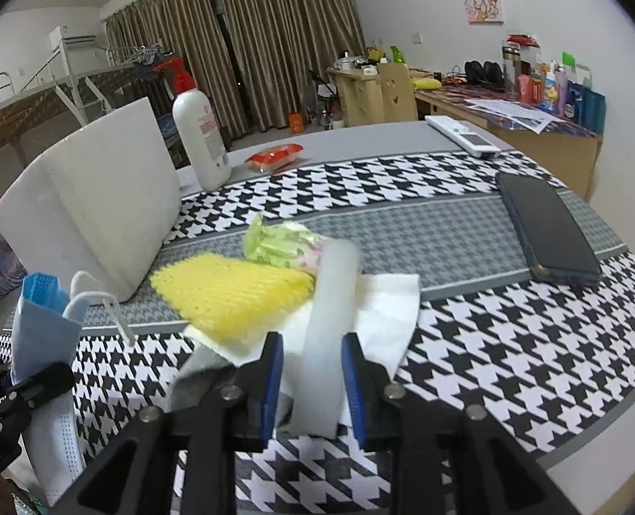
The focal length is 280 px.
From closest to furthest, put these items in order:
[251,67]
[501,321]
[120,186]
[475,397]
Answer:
[475,397] < [501,321] < [120,186] < [251,67]

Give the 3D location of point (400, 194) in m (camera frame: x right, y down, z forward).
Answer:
(0.084, -0.064, 0.267)

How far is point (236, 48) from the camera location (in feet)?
8.833

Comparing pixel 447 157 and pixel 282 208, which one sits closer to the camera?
pixel 282 208

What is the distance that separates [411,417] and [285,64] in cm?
387.5

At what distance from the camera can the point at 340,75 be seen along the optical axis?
7.085 ft

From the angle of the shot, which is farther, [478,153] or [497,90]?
[497,90]

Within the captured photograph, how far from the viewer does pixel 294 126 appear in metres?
3.074

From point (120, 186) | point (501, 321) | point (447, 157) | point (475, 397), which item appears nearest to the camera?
point (475, 397)

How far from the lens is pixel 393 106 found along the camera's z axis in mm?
1018

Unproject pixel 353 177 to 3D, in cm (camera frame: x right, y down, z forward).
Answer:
(4.3, -9.3, 31.1)

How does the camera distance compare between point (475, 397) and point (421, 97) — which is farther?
point (421, 97)

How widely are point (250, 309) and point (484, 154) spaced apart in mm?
362

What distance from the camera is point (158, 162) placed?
0.270 meters

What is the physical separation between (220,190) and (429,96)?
73.7 centimetres

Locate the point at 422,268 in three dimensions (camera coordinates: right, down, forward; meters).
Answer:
(0.075, 0.007, 0.188)

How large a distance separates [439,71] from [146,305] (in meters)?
2.065

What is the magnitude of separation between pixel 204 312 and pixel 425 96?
92.7 cm

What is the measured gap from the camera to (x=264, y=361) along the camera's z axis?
9.5 centimetres

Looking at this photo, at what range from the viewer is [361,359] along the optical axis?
0.098m

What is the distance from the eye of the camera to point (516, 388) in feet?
0.354

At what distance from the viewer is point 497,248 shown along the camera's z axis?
18.8 cm

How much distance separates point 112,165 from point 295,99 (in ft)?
12.097
